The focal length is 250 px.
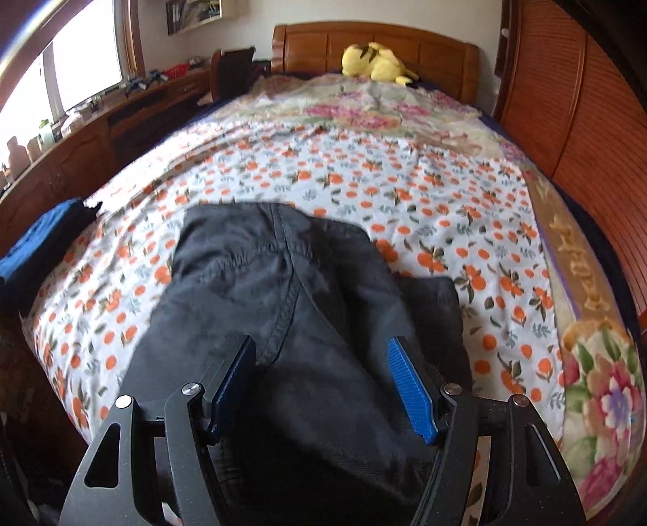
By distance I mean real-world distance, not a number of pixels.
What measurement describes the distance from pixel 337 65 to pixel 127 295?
181.5 centimetres

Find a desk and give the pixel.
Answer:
(81,134)

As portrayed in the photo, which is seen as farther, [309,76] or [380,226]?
[309,76]

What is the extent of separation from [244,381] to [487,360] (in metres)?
0.257

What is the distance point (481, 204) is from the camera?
0.414m

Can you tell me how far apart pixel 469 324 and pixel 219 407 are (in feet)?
0.935

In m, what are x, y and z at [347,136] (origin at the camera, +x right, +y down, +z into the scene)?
(0.071, -0.388, 0.625)

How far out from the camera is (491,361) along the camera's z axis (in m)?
0.221

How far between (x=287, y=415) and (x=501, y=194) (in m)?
0.587

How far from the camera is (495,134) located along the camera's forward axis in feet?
2.043

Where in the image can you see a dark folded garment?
(282,291)

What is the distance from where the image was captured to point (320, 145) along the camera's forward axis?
586 mm

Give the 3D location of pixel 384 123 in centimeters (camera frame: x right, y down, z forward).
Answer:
(21.6, -52.1, 72.9)

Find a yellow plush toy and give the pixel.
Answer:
(375, 60)

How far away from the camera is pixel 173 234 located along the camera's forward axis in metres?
0.372

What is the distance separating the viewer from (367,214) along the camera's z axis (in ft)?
1.291

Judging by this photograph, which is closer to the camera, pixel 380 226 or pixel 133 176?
pixel 380 226

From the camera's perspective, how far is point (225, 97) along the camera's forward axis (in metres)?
1.098

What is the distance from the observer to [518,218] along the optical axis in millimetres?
383

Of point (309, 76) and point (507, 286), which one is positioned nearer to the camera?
point (507, 286)
